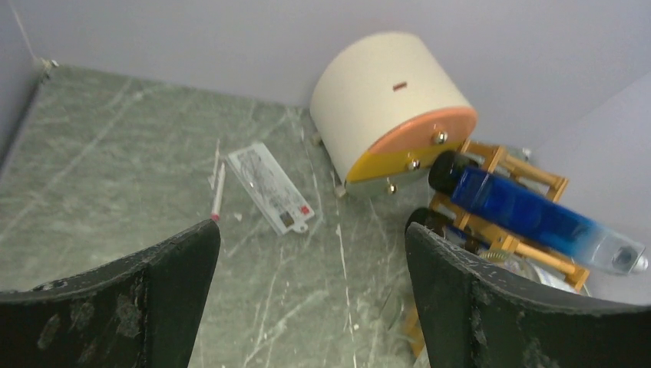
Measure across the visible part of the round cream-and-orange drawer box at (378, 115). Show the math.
Physical span ≈ 22.6 cm
Edge pixels: (328, 154), (441, 68)
Span in pixels = sqrt((441 - 328)^2 + (154 - 68)^2) = 142 px
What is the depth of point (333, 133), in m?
0.548
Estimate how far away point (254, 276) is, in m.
0.509
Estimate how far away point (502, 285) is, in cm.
7.7
